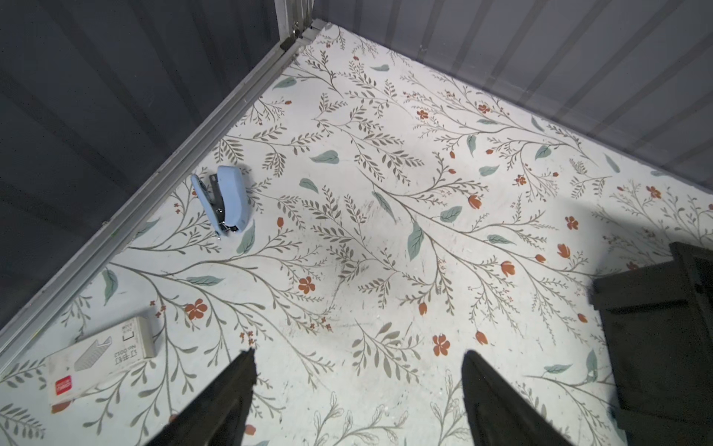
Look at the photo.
If I'm looking through this camera, how far away is the surface at (495, 274)?
A. 165 mm B. 250 mm C. 109 mm D. 72 mm
B.
The surface at (372, 181) or the surface at (349, 64): which one is farther away from the camera?
A. the surface at (372, 181) B. the surface at (349, 64)
B.
Which is further off, the surface at (559, 311) or the surface at (314, 98)?
A. the surface at (314, 98) B. the surface at (559, 311)
A.
Please verify whether the lens is less than 490 mm from the surface at (247, 107).
A. Yes B. No
A.
Could you work out the distance between the surface at (314, 98) and the surface at (247, 107)?
A. 159 mm B. 80 mm
B.
The surface at (559, 311) from the surface at (349, 64), distance?
A. 154 mm B. 238 mm C. 366 mm D. 564 mm
C.
Camera distance of the surface at (477, 161)?
A. 306 mm B. 141 mm
A.
What's the spatial distance between the surface at (495, 274) and the surface at (477, 161)?
A. 504 mm B. 132 mm C. 258 mm
B.
